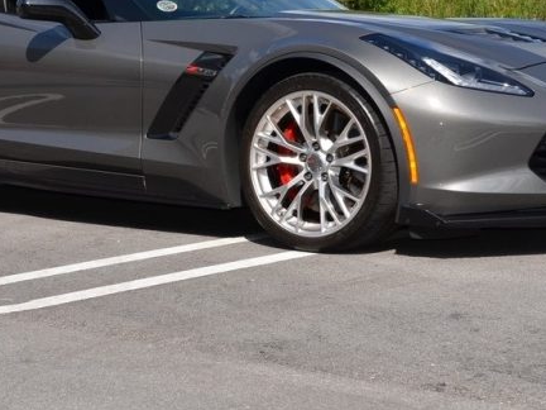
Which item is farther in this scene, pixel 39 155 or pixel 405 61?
pixel 39 155

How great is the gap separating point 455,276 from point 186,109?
1499 mm

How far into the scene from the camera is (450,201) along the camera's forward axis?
5.60 meters

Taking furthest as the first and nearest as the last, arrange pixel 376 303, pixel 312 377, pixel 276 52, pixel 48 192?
pixel 48 192, pixel 276 52, pixel 376 303, pixel 312 377

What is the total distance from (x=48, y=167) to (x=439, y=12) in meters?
22.0

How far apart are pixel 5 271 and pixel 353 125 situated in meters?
1.58

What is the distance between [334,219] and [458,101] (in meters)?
0.77

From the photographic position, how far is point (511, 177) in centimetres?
561

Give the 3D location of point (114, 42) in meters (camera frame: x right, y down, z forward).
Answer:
(-0.75, -0.76, 6.42)

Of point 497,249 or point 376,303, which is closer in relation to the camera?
point 376,303

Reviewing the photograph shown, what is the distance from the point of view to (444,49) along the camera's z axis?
579 centimetres

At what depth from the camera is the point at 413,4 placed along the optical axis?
28.8 m

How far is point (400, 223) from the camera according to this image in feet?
18.8

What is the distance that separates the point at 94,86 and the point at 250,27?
839mm

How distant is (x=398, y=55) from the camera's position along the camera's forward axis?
5738 millimetres

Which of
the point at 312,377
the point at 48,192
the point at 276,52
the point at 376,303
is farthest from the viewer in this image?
the point at 48,192

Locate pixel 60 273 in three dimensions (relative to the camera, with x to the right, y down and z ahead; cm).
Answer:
(-88, 29, 567)

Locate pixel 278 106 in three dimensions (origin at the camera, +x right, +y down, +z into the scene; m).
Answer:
(0.03, -0.43, 6.01)

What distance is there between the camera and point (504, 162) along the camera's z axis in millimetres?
5611

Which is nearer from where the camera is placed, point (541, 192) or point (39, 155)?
point (541, 192)

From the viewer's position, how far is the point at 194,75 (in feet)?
20.3

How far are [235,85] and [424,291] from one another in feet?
4.64

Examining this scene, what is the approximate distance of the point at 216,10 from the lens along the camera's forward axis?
6.57 meters
